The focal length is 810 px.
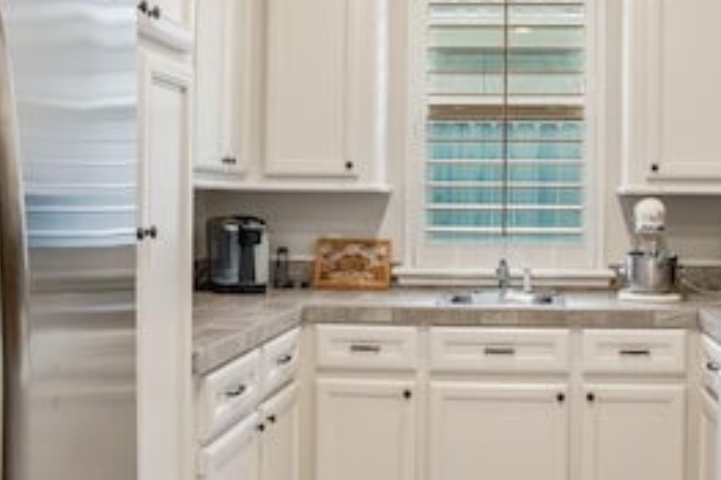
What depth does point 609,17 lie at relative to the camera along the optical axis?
344cm

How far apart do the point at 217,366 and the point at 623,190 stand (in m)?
1.82

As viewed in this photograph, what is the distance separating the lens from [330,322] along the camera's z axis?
120 inches

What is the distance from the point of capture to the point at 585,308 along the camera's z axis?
2.90 meters

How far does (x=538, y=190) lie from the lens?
11.6 ft

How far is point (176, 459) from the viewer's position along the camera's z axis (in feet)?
6.57

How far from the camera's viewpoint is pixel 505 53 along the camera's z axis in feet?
11.7

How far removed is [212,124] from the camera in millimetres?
3060

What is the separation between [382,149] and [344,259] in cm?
53

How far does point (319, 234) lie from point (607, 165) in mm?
1324

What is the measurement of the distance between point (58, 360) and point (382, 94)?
8.28 ft

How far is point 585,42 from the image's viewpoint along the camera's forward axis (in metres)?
3.48

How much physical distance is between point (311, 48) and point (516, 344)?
148 centimetres

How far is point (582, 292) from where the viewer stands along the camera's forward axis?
3.41 metres

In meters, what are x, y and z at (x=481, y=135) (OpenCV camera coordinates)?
(0.56, -0.48, 3.60)

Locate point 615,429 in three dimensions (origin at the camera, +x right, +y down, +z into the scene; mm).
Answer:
(935, 685, 2852)

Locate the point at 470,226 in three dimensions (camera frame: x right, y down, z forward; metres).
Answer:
(0.51, -0.07, 3.61)

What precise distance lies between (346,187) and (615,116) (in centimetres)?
123
